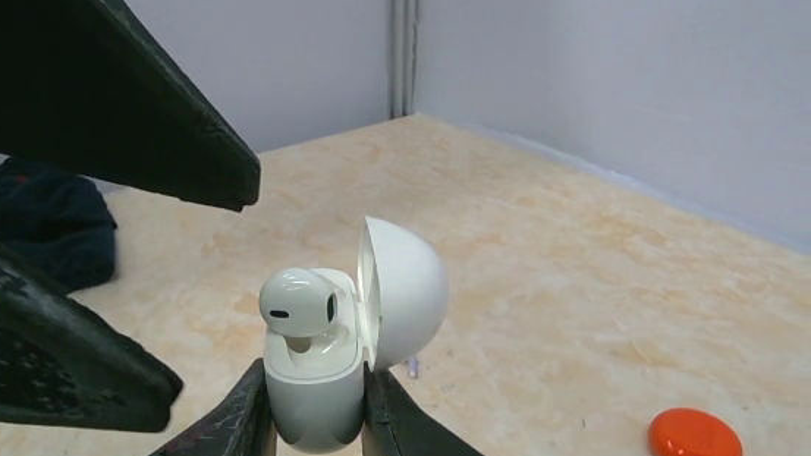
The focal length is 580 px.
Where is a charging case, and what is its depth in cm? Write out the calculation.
Pixel: (392, 313)
Edges: (277, 427), (421, 240)
Size in the image = √((421 - 277)² + (427 - 240)²) = 236 px
Physical size ≈ 4.9 cm
Distance from the camera = focal length × physical size / size in the image = 580 × 4.9 / 236 = 12.0 cm
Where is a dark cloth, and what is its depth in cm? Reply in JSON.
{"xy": [37, 208], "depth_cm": 54.8}
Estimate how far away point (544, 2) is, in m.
0.69
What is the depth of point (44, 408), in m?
0.09
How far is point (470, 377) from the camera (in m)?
0.41
